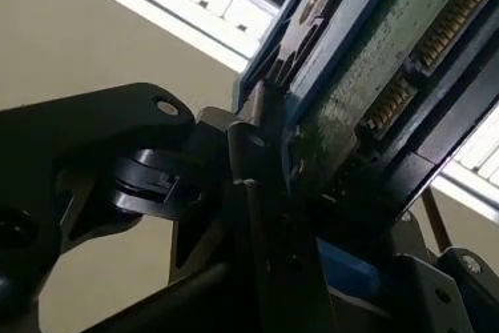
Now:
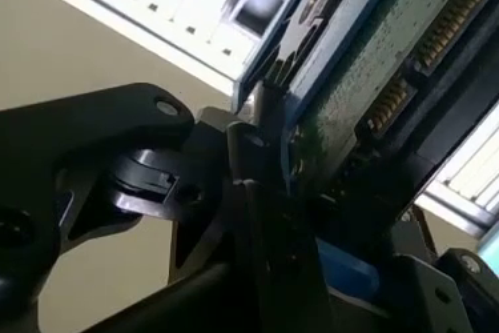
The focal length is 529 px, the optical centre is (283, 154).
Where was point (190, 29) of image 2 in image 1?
[203, 3]
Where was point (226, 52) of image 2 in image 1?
[241, 28]
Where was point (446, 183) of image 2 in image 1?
[475, 170]
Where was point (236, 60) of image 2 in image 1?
[251, 37]
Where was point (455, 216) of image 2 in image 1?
[484, 205]
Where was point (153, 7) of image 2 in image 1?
out of view
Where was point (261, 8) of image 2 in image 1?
out of view
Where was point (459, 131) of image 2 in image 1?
on the gripper
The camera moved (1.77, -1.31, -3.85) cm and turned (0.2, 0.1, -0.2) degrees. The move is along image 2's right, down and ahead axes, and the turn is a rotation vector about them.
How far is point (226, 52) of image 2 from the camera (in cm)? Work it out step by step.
Same point in image 1: (241, 28)
Lens distortion: small
Corrected for the turn = (241, 28) rotated by (-0.2, -0.1, 0.2) degrees = (241, 30)
Shift in y = 30 - 52 = -22 px
Pixels from centre = 30 - 154 = -124 px
Depth = (focal length · move down - pixels from centre · move ahead) / shift = (529 · (-1.31) - (-124) · (-3.85)) / (-22) = (-692.99 - 477.4) / (-22) = -1170.39 / (-22) = 53.2 cm
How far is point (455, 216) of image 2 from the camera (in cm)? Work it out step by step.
Same point in image 1: (484, 205)
Lens distortion: small
Corrected for the turn = (484, 205) rotated by (-0.2, -0.1, 0.2) degrees = (483, 208)
Shift in x = 483 - 455 = 28 px
Pixels from centre = 483 - 283 = 200 px
Depth = (focal length · move right - pixels from centre · move ahead) / shift = (529 · 1.77 - 200 · (-3.85)) / 28 = (936.33 - (-770)) / 28 = 1706.33 / 28 = 60.9 cm
